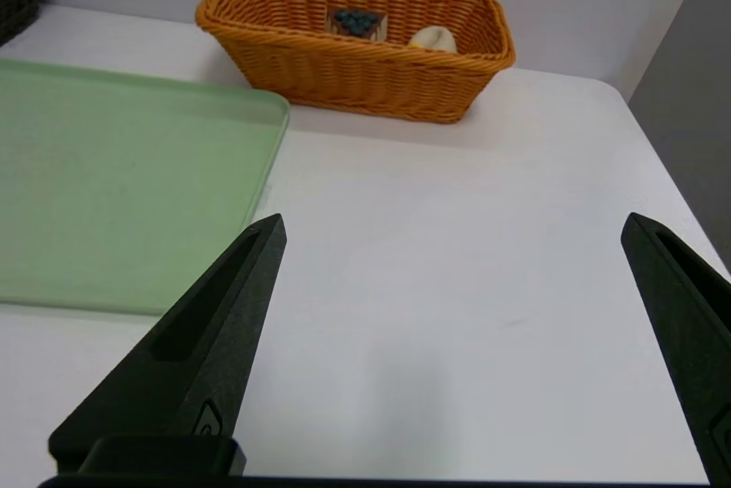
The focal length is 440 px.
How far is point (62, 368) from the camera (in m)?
0.247
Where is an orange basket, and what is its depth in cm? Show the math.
Position in the image: (331, 72)
Opposite edges: (234, 61), (514, 61)
Apparent span = 514 - 234 = 280 px
Physical span ≈ 25.6 cm
Distance from the camera = focal length × physical span / apparent span = 440 × 25.6 / 280 = 40.2 cm
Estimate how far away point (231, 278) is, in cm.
9.4
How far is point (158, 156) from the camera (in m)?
0.373
